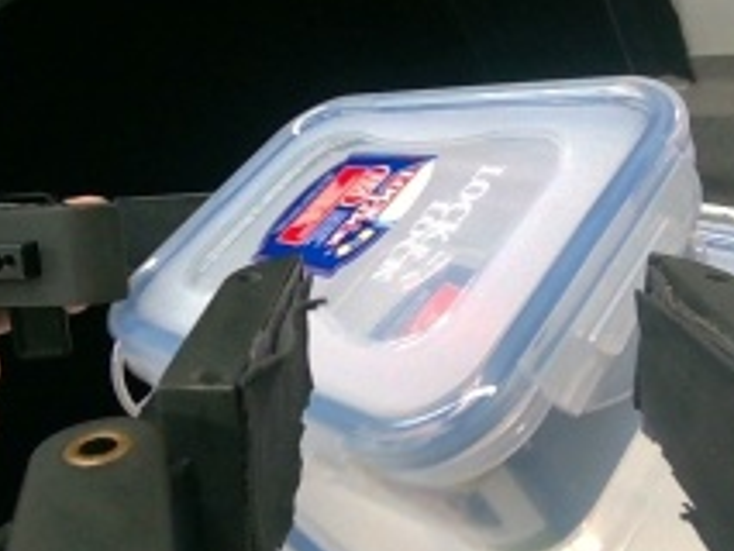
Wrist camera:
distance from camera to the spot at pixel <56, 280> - 18.5 cm
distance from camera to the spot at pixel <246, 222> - 20.5 cm
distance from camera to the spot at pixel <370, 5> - 127.5 cm
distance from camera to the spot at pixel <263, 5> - 119.0 cm
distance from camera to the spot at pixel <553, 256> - 12.7 cm
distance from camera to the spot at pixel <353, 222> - 17.1 cm
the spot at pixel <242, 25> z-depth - 118.5 cm
